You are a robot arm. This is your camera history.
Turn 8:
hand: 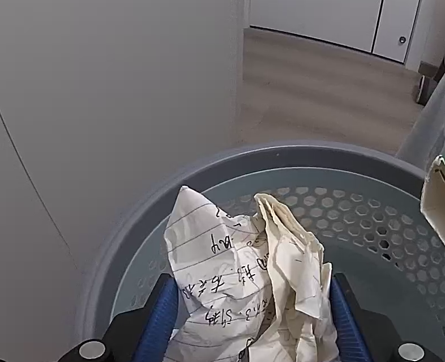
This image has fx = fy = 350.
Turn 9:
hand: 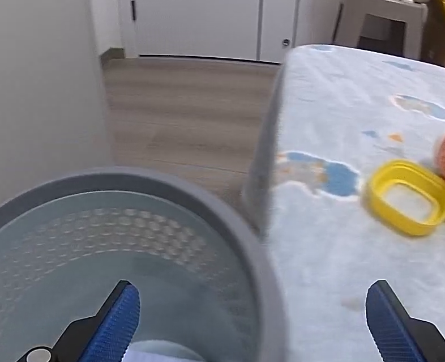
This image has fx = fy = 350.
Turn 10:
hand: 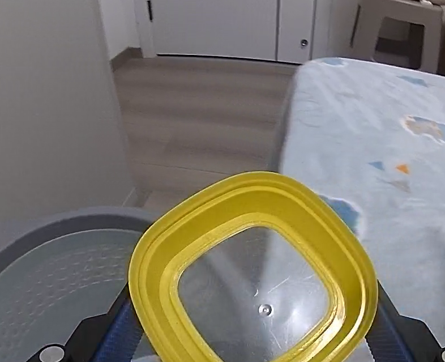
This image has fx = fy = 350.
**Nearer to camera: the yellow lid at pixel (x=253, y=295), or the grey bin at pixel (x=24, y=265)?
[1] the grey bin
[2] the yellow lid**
2

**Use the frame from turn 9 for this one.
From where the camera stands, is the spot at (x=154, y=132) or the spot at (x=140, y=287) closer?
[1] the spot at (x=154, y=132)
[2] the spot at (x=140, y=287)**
2

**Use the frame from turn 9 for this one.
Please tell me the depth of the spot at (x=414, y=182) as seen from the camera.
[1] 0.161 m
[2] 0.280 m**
2

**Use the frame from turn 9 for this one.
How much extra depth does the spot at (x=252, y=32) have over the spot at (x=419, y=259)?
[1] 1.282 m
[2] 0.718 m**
1

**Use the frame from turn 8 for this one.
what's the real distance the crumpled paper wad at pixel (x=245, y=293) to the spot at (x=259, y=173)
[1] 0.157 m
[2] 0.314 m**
1

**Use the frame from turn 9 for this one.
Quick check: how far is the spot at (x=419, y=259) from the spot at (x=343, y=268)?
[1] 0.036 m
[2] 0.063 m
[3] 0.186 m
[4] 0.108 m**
2

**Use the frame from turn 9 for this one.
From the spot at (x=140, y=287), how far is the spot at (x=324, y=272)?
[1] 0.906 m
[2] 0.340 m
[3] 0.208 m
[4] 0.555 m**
3

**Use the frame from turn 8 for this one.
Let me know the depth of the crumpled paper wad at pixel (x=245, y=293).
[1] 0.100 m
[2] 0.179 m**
1

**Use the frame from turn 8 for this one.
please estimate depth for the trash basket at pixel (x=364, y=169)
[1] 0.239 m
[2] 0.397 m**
1

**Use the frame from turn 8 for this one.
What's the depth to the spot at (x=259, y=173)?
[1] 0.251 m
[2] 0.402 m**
1

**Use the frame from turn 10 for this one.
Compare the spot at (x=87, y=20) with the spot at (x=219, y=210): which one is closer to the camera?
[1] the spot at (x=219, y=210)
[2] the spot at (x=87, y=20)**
1

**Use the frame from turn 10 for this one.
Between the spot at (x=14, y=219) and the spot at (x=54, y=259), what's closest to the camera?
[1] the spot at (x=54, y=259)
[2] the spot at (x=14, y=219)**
1

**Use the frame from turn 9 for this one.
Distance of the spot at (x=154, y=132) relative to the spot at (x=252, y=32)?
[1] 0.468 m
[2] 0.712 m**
2

